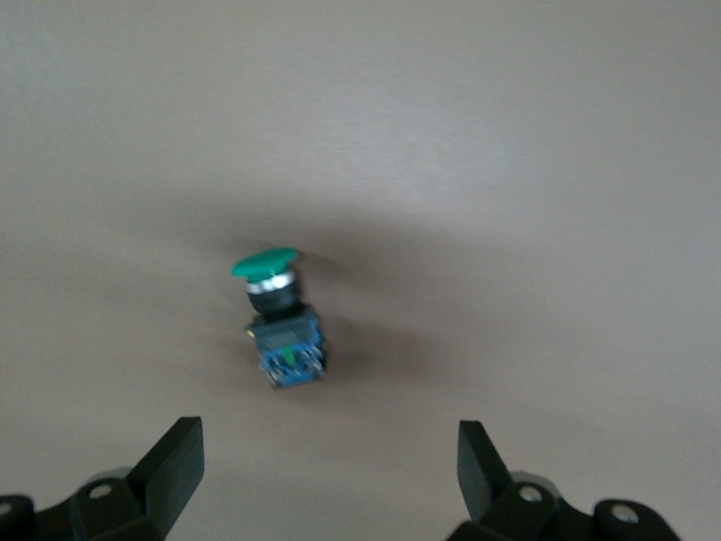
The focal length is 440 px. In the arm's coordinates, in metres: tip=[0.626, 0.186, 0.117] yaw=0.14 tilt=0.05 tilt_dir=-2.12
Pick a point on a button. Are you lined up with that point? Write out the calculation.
Button: at (279, 321)
Going straight down, the gripper lands at: (350, 335)
Error right in the image ≈ -0.039 m
Error up in the image ≈ 0.018 m
Image right, in the arm's axes = (cos(yaw), sin(yaw)) = (cos(0.14), sin(0.14)) = (0.990, 0.140)
Image up, in the arm's axes = (-sin(yaw), cos(yaw)) = (-0.140, 0.990)
Move = error right · image right + error up · image up = -0.039 · (0.990, 0.140) + 0.018 · (-0.140, 0.990) = (-0.041, 0.012) m
Goal = tip + move = (0.626, 0.186) + (-0.041, 0.012) = (0.585, 0.198) m
Length of the move = √((-0.041)² + 0.012²) = 0.043 m
Lined up (within 0.02 m)? 0.043 ≥ 0.02, so no
